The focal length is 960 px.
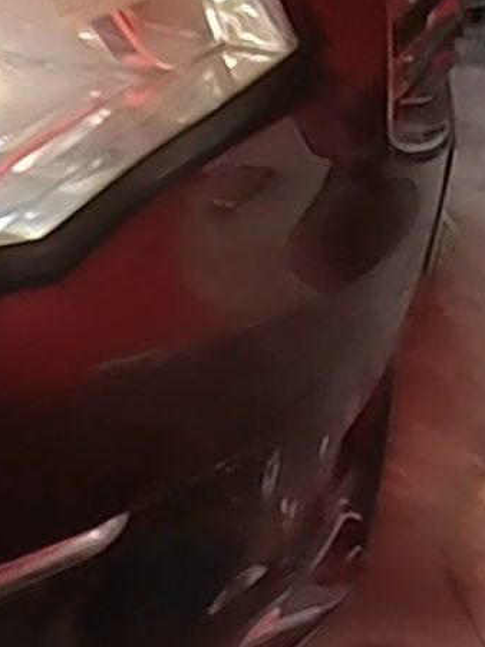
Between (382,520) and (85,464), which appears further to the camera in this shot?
(382,520)

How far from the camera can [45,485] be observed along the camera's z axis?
707 mm

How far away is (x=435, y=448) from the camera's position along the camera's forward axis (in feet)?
4.376

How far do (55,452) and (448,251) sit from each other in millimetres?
1162

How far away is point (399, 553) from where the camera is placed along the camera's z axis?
1116 mm

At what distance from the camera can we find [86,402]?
714 mm

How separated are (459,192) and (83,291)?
1564 millimetres

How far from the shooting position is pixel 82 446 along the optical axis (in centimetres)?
71.9

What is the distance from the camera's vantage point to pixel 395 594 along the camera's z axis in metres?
1.068

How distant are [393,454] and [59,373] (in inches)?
26.74

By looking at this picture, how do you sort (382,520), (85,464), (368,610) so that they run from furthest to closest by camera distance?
(382,520) > (368,610) > (85,464)

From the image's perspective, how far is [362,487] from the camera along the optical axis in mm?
901

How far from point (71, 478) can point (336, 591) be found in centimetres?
30.5

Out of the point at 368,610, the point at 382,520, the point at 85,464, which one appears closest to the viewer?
the point at 85,464

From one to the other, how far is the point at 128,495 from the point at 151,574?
68 mm

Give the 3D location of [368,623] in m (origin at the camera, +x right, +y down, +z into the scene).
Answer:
(0.135, 0.323, 1.027)

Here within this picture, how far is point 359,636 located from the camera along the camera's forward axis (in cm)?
101.6

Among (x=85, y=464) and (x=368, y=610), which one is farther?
(x=368, y=610)

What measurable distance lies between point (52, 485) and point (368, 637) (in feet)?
1.530

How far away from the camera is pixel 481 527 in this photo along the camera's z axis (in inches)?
47.45

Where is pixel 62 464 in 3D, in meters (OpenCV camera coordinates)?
(-0.131, 0.103, 0.712)

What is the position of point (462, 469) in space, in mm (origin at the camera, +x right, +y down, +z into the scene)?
(302, 201, 1304)
